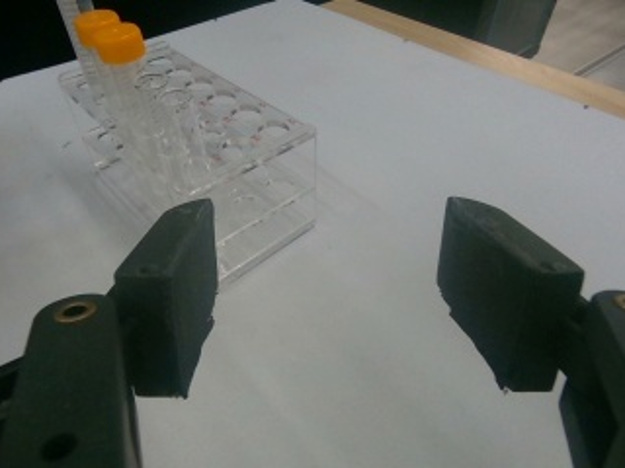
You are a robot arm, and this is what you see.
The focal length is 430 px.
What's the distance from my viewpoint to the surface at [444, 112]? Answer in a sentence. Measured from the camera, the surface at [444, 112] is 37.2 centimeters away.
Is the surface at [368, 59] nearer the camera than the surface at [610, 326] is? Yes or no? No
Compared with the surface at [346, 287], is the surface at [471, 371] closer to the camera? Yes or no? Yes
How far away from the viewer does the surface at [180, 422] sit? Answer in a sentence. The z-distance from the camera to the surface at [180, 422] is 18.6 centimeters.
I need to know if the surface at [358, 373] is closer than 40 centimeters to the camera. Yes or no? Yes
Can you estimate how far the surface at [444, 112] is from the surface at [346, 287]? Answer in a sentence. The estimated distance from the surface at [444, 112] to the surface at [346, 287] is 21.2 centimeters.
